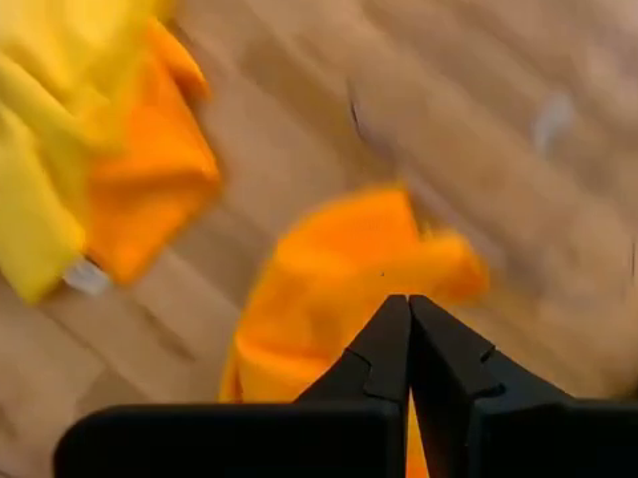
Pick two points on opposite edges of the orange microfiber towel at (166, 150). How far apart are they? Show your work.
Real span ≈ 15.9 cm
Opposite edges: (113, 276), (199, 72)
Span in pixels = √((199 - 113)² + (276 - 72)²) = 221 px
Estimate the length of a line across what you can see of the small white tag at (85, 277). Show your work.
Real span ≈ 2.6 cm
Opposite edges: (74, 266), (100, 292)
Span in pixels = √((100 - 74)² + (292 - 266)²) = 37 px
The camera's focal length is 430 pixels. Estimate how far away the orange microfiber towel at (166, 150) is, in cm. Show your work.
Distance = focal length · real span / span in pixels = 430 · 15.9 / 221 = 30.9 cm
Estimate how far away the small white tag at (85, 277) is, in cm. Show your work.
Distance = focal length · real span / span in pixels = 430 · 2.6 / 37 = 30.2 cm
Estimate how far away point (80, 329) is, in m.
0.311
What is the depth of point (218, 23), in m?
0.322
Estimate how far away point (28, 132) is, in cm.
26.0
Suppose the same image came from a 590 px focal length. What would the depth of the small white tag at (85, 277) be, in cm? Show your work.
Distance = focal length · real span / span in pixels = 590 · 2.6 / 37 = 41.5 cm
